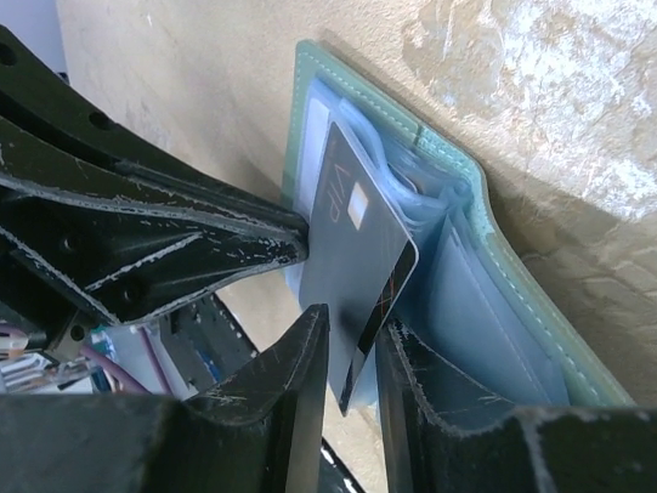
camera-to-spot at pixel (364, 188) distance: 13.0 centimetres.
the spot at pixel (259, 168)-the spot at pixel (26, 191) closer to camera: The spot at pixel (26, 191).
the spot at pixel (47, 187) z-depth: 14.3 centimetres.
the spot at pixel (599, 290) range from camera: 10.1 centimetres.
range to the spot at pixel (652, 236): 8.9 centimetres.
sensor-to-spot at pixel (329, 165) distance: 15.0 centimetres.
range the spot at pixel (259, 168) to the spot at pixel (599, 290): 15.5 centimetres.
